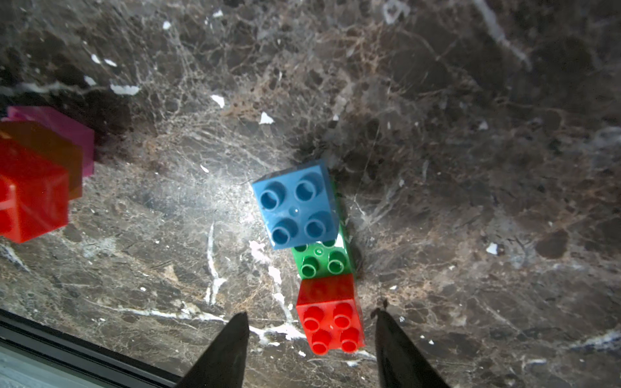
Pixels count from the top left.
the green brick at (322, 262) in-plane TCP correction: right 0.8 cm and up 0.1 cm
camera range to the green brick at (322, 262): 12.6 cm
